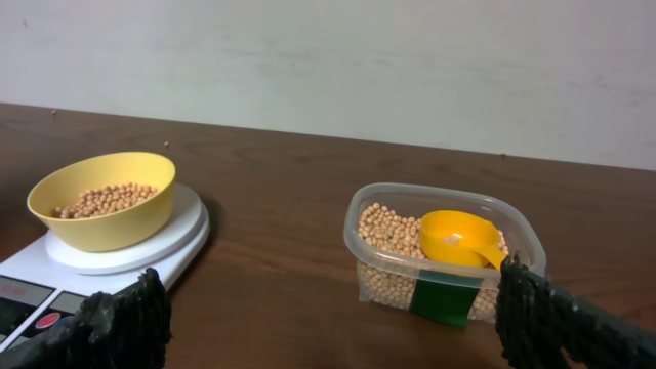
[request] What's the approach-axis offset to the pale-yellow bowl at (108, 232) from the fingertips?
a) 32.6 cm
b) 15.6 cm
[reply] b) 15.6 cm
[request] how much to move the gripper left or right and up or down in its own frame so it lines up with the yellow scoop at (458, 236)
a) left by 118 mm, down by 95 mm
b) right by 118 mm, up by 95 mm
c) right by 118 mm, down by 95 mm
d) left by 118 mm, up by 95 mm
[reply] c) right by 118 mm, down by 95 mm
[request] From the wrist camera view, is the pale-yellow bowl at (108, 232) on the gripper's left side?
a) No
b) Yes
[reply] b) Yes
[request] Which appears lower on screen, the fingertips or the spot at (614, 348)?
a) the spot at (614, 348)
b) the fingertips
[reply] a) the spot at (614, 348)
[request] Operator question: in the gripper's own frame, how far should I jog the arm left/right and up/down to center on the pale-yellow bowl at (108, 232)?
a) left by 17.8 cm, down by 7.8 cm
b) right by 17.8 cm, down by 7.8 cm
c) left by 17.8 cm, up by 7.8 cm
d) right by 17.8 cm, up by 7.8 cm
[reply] a) left by 17.8 cm, down by 7.8 cm
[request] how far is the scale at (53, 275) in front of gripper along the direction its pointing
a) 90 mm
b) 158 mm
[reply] b) 158 mm
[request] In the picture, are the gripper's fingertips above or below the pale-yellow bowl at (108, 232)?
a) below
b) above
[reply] a) below
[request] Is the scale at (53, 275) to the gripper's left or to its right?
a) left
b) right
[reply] a) left
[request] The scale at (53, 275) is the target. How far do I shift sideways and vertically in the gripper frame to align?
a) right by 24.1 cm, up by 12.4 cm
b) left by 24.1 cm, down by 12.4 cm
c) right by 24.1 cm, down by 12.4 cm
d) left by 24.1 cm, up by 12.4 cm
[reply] b) left by 24.1 cm, down by 12.4 cm
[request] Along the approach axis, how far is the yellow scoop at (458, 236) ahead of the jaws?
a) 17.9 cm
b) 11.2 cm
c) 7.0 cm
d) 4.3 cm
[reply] a) 17.9 cm
